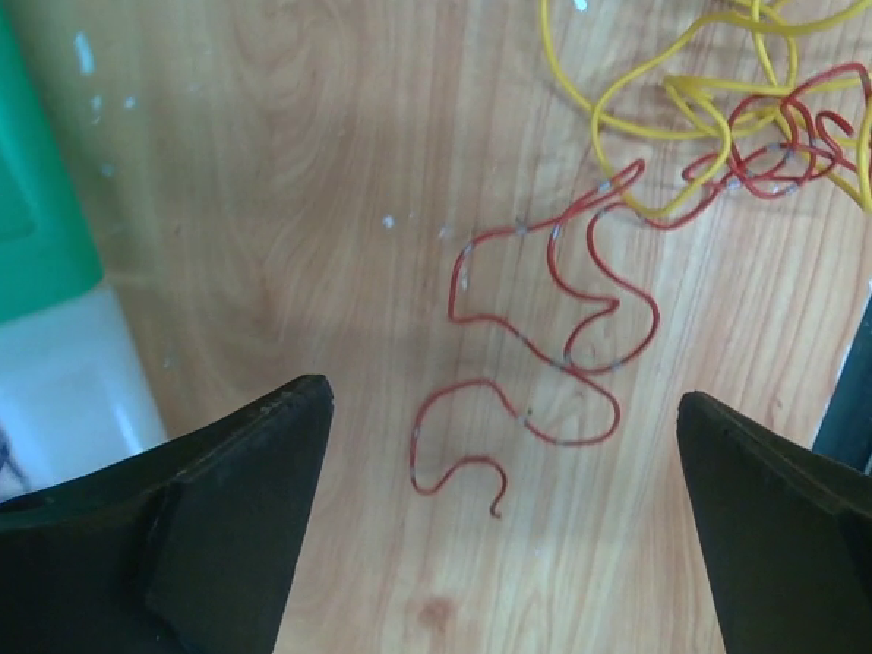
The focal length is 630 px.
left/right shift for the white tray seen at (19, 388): 10 cm left
